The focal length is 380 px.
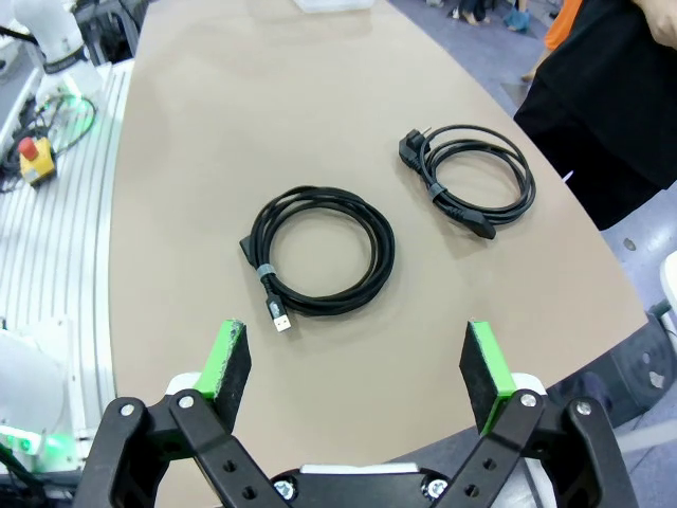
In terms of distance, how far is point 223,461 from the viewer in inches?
2.87

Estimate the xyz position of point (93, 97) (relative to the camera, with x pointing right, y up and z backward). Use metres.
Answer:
(-0.652, 0.442, -0.792)

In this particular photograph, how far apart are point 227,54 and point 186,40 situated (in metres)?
0.142

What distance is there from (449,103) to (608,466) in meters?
0.582

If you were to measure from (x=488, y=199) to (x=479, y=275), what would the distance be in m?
0.113

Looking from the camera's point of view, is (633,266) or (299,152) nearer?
(299,152)

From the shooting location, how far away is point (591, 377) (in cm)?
95.8

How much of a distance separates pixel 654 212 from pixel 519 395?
240.2 cm

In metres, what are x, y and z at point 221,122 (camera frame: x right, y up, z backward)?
(-0.172, 0.207, -0.510)

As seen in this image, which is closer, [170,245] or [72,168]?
[170,245]

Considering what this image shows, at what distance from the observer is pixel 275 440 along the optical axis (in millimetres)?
304

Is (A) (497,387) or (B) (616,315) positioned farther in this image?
(B) (616,315)

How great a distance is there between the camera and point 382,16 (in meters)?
0.722

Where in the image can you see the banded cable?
(262,277)

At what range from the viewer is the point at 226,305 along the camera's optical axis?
36.7cm

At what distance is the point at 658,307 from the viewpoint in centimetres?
123.9

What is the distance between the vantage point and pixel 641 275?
56.50 inches

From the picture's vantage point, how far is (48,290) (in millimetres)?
519
